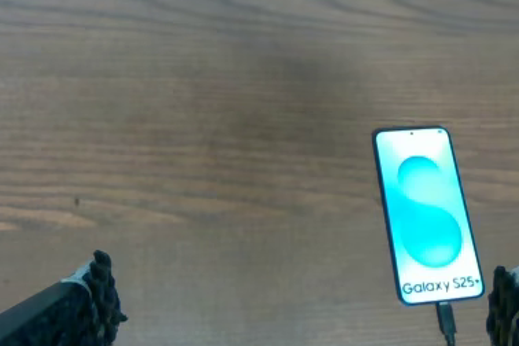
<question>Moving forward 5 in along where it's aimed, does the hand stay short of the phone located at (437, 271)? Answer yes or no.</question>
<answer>yes</answer>
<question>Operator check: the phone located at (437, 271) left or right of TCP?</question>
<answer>right</answer>
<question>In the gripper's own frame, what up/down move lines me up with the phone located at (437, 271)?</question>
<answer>7.7 in down</answer>
